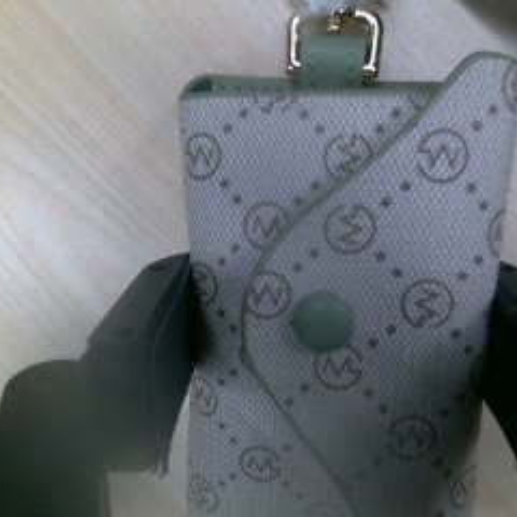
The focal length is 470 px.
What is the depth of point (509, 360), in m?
0.076
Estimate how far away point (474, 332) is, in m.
0.074
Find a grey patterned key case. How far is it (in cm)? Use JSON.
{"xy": [345, 179], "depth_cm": 7.7}
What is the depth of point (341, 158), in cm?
7.2
